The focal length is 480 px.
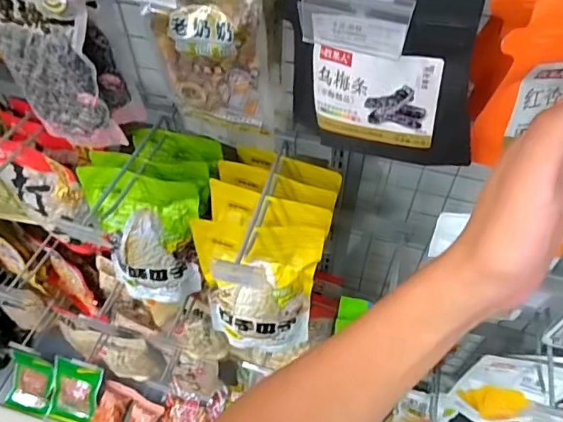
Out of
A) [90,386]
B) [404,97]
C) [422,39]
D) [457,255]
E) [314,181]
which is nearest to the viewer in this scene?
[457,255]

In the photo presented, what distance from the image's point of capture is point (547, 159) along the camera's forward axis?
0.23m

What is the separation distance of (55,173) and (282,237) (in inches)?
14.60

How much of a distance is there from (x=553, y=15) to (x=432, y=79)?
0.09 m

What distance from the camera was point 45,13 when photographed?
0.44 m

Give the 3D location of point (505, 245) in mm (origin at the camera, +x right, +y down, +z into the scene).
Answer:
(115, 18, 248)

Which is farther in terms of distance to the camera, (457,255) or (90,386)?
(90,386)

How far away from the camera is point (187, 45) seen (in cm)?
43.3

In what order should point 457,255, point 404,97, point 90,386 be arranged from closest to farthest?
point 457,255 < point 404,97 < point 90,386

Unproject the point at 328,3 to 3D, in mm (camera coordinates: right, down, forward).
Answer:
(26, -113, 267)

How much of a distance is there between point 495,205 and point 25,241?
1.06 metres

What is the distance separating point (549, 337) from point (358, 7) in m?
0.55

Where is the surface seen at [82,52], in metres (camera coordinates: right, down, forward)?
(-0.184, -0.146, 0.451)

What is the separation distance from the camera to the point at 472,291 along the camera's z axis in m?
0.27

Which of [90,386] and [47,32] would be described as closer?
[47,32]

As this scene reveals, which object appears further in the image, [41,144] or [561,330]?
[41,144]

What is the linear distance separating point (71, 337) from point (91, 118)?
3.130 feet

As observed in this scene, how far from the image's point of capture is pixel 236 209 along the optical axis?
712 mm

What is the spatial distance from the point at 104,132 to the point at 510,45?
405 millimetres

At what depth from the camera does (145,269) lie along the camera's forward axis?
0.76 m

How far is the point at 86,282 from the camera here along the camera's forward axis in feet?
3.31

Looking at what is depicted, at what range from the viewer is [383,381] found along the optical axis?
300mm

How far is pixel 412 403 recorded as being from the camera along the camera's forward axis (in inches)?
35.62
